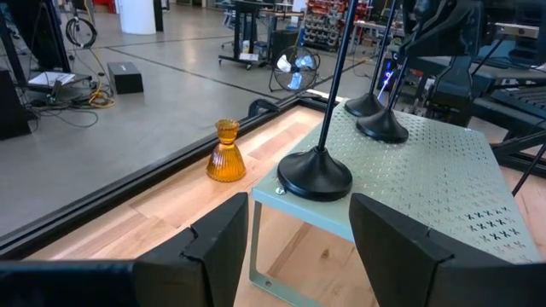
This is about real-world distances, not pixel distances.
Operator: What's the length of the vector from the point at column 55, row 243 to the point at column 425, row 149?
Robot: Around 17.9 in, point to point.
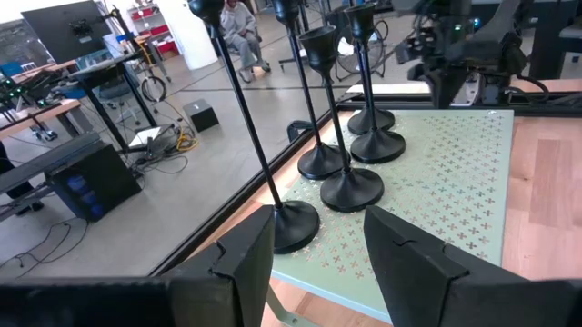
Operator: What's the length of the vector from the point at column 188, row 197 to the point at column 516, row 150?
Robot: Around 89.8 in, point to point.
